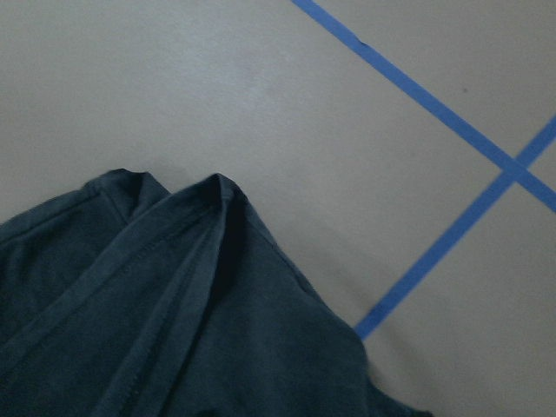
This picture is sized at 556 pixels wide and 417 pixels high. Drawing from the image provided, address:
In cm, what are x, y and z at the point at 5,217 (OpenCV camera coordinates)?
(-20.0, 0.8, 29.2)

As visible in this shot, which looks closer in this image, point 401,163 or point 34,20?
point 401,163

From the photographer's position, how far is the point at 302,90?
280 millimetres

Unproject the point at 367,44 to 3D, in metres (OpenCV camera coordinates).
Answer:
(0.061, -0.113, 0.279)

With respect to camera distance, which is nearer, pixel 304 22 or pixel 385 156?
pixel 385 156

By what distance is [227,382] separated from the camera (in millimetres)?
236

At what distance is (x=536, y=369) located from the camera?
23.1cm

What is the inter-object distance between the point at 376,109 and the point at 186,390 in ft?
0.709

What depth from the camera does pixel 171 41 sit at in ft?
0.985

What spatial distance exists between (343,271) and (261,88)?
0.139 m

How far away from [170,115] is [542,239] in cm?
25.7

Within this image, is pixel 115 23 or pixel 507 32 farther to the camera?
pixel 115 23

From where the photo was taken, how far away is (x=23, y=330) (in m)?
0.271

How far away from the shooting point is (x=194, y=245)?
0.257m

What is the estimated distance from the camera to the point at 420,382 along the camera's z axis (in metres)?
0.237

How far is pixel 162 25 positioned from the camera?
0.996ft

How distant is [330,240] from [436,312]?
77 millimetres

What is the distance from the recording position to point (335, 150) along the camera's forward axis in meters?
0.269

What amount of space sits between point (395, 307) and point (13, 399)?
0.843 feet

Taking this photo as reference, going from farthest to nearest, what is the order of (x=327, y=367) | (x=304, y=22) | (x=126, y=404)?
1. (x=304, y=22)
2. (x=126, y=404)
3. (x=327, y=367)

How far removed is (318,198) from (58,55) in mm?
231

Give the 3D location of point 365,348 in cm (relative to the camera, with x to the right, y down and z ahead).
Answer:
(5.2, 8.6, 24.4)

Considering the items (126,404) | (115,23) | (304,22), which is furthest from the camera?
(115,23)
